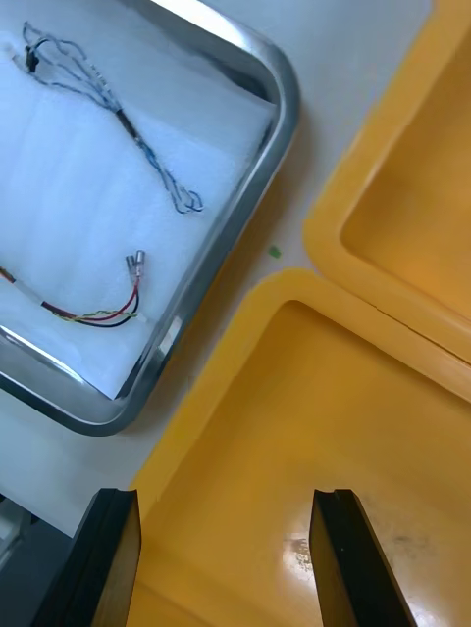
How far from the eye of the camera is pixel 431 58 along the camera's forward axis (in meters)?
0.154

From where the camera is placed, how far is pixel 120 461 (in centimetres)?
29.3

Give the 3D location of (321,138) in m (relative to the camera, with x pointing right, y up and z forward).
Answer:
(0.055, 0.103, 0.227)

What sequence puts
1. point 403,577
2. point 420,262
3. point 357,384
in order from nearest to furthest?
point 420,262, point 357,384, point 403,577

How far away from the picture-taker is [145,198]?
0.242 m

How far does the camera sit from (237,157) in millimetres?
229

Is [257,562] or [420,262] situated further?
[257,562]

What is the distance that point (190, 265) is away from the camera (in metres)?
0.245

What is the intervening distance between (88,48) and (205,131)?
87 mm

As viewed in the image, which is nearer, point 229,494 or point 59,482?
point 229,494

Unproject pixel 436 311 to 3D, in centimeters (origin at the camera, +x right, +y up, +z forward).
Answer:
(9.5, 0.1, 17.5)

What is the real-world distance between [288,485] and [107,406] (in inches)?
5.48

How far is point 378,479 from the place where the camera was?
0.264 metres

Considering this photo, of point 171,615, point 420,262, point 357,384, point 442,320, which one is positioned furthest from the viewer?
point 171,615

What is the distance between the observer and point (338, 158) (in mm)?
228

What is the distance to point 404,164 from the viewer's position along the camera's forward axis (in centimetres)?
22.2

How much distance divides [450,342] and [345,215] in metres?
0.076

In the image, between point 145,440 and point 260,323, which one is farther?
point 145,440

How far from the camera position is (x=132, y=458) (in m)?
0.290

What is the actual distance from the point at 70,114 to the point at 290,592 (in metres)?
0.371

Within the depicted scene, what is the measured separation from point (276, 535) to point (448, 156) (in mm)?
277

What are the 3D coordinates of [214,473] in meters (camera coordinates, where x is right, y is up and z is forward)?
(-0.009, -0.116, 0.279)

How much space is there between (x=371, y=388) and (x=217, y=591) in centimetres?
20.3
